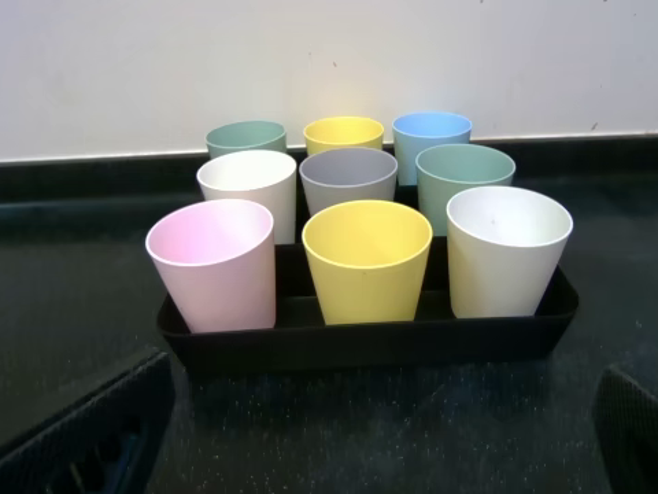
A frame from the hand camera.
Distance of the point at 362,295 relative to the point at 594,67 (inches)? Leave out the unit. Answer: 14.8
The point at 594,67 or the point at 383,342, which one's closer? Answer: point at 383,342
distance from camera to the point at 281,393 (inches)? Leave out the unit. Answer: 11.1
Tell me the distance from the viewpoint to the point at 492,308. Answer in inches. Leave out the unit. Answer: 10.8
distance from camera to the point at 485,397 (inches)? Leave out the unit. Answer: 10.4
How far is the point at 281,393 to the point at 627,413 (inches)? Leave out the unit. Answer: 9.1
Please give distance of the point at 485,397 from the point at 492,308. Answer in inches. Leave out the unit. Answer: 2.2
